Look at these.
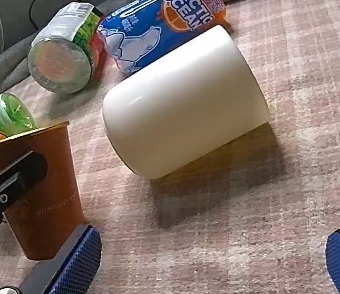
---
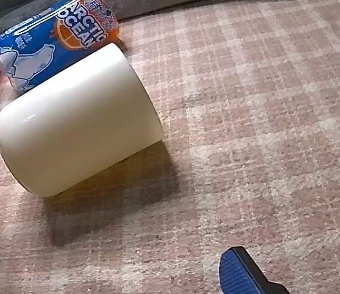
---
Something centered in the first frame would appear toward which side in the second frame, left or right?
left

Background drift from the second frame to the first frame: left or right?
right

